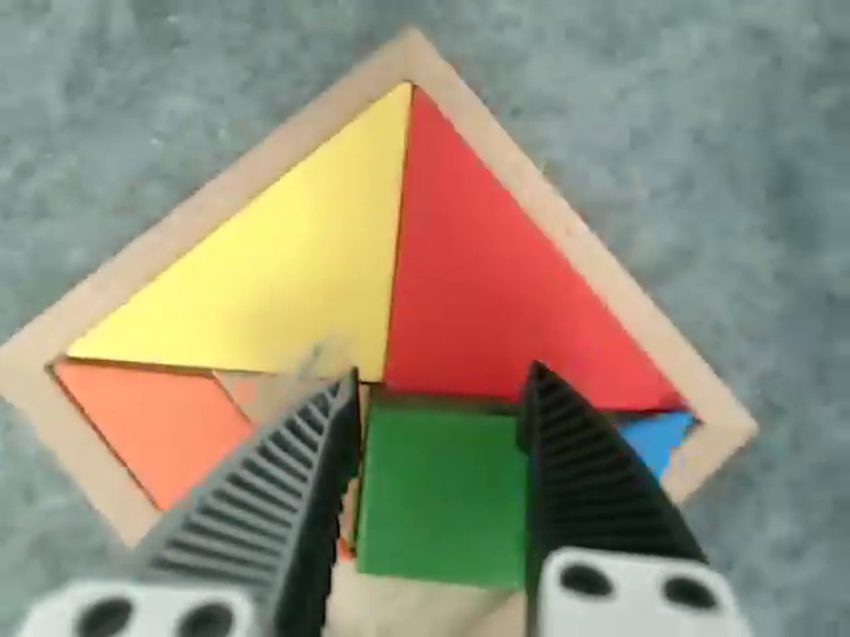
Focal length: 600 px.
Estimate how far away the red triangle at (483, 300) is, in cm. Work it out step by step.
Real span ≈ 4.8 cm
Edge pixels: (386, 383), (551, 244)
Span in the image = √((551 - 386)² + (383 - 244)²) = 216 px
Depth = focal length × real span / span in the image = 600 × 4.8 / 216 = 13.3 cm
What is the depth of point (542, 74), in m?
0.15
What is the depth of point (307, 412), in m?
0.11
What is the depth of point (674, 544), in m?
0.08
